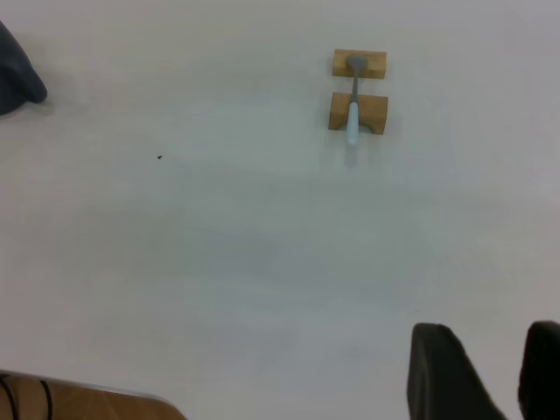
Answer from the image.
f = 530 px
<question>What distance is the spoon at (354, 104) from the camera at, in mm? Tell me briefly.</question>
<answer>The distance between the lens and the spoon at (354, 104) is 547 mm.</answer>
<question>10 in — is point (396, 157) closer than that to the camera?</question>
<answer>nope</answer>
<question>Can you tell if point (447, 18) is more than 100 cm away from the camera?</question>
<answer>nope</answer>
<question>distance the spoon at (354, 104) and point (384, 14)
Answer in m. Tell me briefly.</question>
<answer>The straight-line distance between the spoon at (354, 104) and point (384, 14) is 0.197 m.</answer>
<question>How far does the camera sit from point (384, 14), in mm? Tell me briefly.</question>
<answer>The camera sees point (384, 14) at a depth of 674 mm.</answer>
